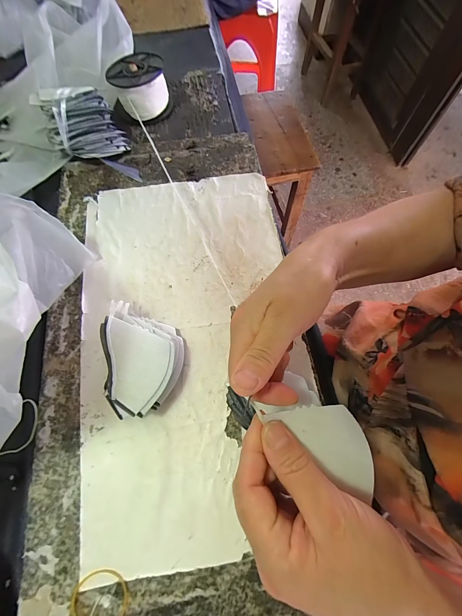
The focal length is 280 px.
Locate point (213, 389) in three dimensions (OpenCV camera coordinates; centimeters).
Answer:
(-1.9, 8.8, 29.9)

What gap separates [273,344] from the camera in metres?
0.181

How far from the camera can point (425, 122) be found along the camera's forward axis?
4.137 feet

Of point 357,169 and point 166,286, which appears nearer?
point 166,286

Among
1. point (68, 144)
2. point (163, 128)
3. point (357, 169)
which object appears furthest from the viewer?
point (357, 169)

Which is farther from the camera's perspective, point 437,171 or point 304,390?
point 437,171

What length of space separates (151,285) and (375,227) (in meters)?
0.252

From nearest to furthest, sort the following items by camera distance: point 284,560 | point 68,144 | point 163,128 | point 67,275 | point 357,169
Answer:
point 284,560 → point 67,275 → point 68,144 → point 163,128 → point 357,169

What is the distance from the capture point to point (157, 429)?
11.12 inches

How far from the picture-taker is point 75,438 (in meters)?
0.280

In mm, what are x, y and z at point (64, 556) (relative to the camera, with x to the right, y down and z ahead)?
(-147, 220, 245)

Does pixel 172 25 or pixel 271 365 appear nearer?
pixel 271 365

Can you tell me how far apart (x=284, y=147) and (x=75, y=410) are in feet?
2.663

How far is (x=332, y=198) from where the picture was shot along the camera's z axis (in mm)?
1370

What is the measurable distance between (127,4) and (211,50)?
0.842 ft

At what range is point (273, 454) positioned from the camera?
17.4 centimetres

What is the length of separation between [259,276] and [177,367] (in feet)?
0.495

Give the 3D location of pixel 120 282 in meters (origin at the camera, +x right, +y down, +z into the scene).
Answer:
(-0.139, -0.033, 0.348)

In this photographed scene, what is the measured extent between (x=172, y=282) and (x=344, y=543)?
287mm

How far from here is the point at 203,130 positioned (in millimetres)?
458

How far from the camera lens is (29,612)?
0.230 metres

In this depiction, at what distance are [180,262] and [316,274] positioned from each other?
0.690 ft

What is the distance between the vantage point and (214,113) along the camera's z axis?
1.562ft
